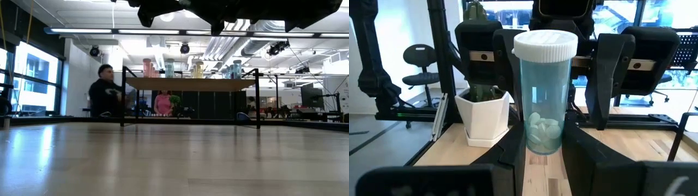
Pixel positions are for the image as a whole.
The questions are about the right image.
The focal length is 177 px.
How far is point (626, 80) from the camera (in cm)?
17.6
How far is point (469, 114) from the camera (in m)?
0.44
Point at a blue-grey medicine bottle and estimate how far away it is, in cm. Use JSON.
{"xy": [543, 93], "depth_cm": 8.3}
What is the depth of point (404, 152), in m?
1.78
